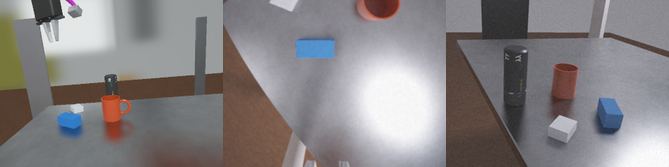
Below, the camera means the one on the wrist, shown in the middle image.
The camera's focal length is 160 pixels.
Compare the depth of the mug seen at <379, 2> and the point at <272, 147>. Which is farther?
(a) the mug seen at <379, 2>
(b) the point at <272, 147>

(b)

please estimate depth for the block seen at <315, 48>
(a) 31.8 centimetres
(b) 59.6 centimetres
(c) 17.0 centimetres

(a)

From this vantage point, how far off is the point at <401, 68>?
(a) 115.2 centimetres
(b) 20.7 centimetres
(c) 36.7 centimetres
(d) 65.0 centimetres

(c)

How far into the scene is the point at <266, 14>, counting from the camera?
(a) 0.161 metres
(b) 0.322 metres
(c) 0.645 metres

(b)

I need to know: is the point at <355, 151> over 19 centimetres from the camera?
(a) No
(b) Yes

(b)

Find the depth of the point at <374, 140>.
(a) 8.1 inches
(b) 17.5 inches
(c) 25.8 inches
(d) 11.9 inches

(b)

